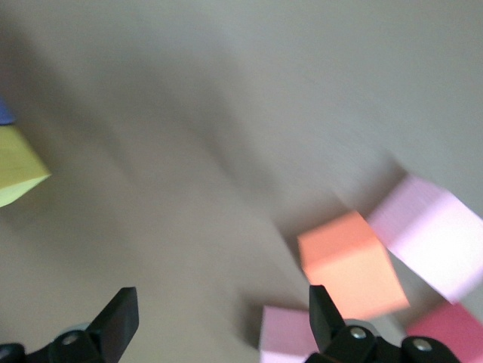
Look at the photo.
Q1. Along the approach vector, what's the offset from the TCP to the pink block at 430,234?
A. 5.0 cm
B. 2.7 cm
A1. A.

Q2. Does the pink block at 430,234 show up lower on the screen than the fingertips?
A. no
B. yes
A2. A.

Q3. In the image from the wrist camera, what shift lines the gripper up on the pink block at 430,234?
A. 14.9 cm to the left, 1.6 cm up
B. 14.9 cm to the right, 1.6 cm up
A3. B.

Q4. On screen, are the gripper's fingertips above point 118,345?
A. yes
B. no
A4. A.

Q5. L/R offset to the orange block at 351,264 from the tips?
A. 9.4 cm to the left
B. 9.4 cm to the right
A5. B.

